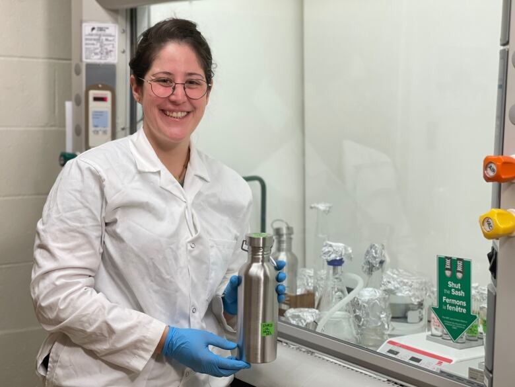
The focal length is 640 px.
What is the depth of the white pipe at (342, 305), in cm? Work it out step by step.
Endpoints: (352, 273), (321, 332)
Real size ≈ 18.4 cm
Size in pixels = √((352 - 321)² + (332 - 273)²) = 67 px
Distance from the camera = focal length × real size / size in pixels = 640 × 18.4 / 67 = 175.8 cm
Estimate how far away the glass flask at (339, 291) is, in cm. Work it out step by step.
Endpoints: (330, 241), (336, 338)
Real size ≈ 27.6 cm
Size in pixels = √((336 - 330)² + (338 - 241)²) = 97 px
Distance from the camera = focal length × real size / size in pixels = 640 × 27.6 / 97 = 182.1 cm
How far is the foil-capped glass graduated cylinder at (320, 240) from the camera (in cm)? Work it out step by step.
Endpoints: (320, 202), (320, 270)
Real size ≈ 22.6 cm
Size in pixels = 270 - 202 = 68 px
Distance from the camera = focal length × real size / size in pixels = 640 × 22.6 / 68 = 212.7 cm
